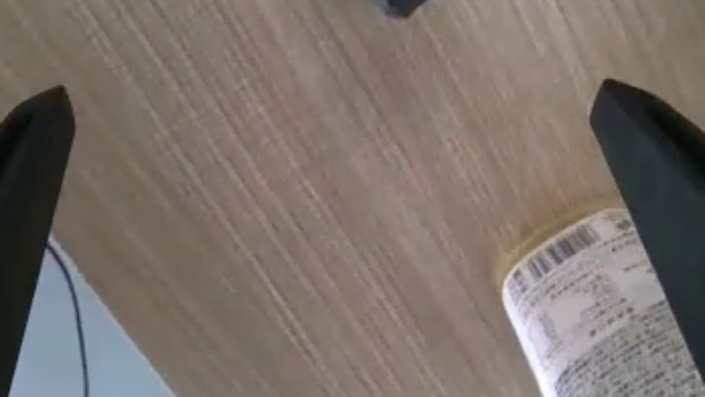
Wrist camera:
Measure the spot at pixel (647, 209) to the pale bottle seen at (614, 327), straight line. 78 mm
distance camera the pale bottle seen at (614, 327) 181 mm
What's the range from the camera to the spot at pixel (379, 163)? 238 mm
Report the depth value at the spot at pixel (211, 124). 231 mm
